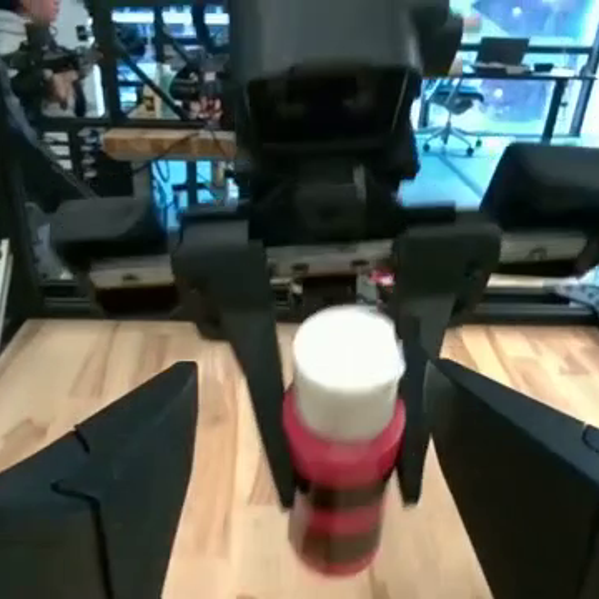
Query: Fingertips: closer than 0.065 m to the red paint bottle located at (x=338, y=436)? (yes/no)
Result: yes
